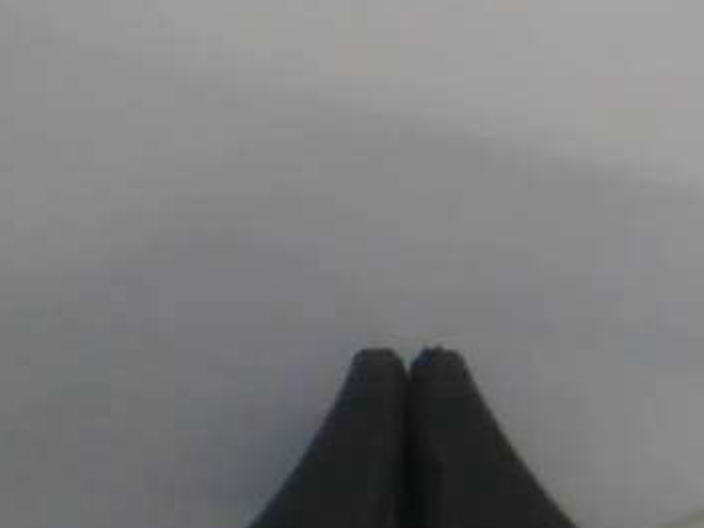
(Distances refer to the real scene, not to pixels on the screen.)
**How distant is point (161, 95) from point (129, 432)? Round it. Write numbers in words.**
Five centimetres.

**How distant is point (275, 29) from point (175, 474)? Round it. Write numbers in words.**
Seven centimetres.

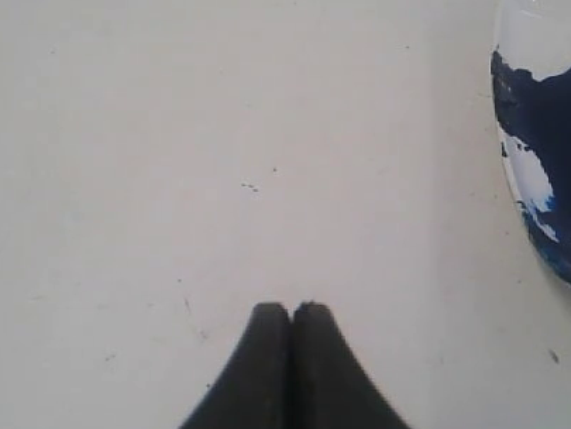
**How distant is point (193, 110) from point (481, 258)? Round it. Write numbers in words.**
Sixteen centimetres.

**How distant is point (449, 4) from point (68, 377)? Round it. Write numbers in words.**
Thirty centimetres.

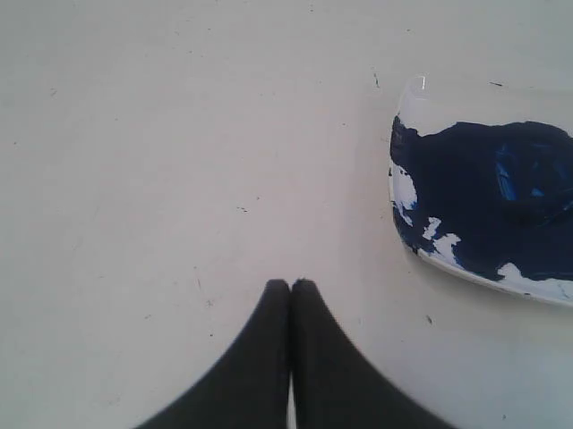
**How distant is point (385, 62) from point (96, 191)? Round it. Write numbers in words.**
Thirty-two centimetres.

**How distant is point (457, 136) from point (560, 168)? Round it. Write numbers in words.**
Eight centimetres.

